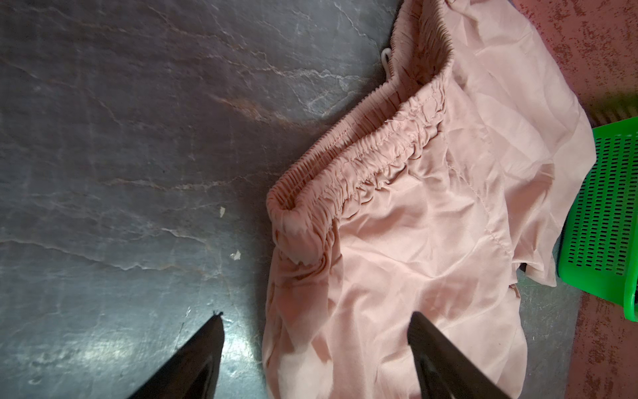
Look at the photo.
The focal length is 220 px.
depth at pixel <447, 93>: 0.182 m.
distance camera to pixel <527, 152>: 0.288 m.
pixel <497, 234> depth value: 0.248 m.
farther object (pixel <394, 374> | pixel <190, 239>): Pixel <394, 374>.
